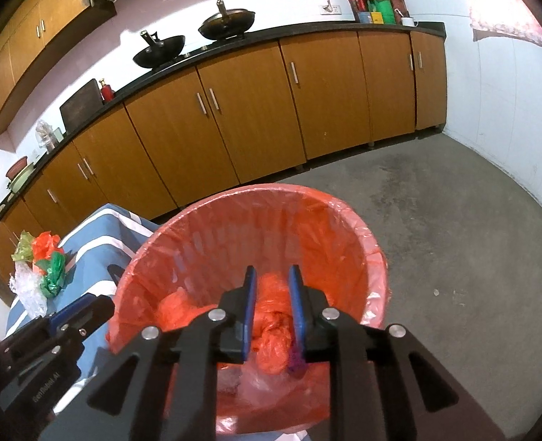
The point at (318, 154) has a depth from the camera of 114.7 centimeters.
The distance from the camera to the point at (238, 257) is 34.1 centimeters.
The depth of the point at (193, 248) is 30.0 centimeters.
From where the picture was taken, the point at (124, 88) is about 107.3 centimeters away.
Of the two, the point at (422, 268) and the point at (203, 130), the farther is the point at (203, 130).
